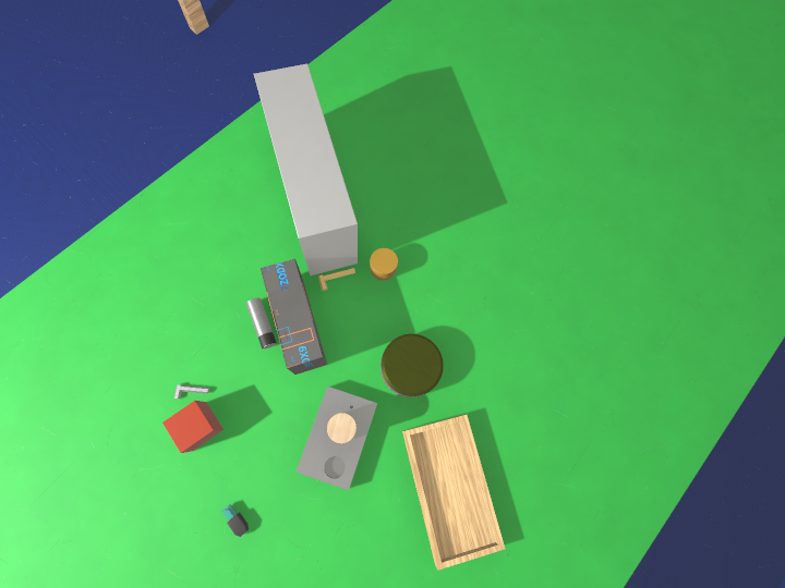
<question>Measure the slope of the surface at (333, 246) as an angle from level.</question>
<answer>90 deg.</answer>
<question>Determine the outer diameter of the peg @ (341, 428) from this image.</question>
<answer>36 mm.</answer>
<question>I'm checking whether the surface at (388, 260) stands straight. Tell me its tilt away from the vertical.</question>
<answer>90 deg.</answer>
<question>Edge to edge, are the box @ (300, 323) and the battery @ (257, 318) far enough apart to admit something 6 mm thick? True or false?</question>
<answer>True.</answer>
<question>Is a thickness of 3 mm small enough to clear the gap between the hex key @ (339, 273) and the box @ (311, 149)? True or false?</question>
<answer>True.</answer>
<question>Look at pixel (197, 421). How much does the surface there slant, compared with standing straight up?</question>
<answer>90 deg.</answer>
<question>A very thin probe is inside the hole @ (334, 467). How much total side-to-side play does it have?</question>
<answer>27 mm.</answer>
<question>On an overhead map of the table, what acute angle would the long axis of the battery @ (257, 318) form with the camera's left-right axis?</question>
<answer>67 deg.</answer>
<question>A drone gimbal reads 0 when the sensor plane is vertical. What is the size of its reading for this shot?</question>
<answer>73 deg.</answer>
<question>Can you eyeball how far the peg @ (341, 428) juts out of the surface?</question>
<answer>43 mm.</answer>
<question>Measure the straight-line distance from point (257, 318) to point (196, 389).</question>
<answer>123 mm.</answer>
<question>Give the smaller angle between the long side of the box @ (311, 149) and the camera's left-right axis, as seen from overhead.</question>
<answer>73 deg.</answer>
